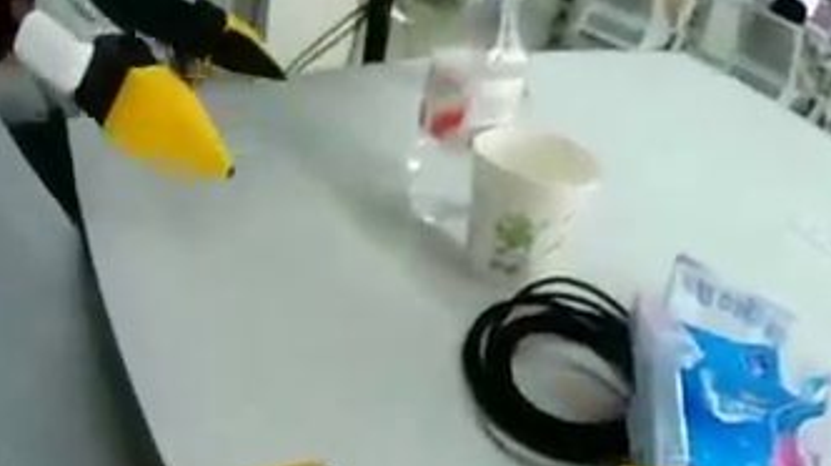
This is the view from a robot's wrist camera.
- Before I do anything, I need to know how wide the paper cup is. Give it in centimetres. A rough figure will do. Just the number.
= 6
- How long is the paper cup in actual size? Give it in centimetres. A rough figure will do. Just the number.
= 9
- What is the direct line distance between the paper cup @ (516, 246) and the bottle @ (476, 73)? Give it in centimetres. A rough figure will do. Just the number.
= 10
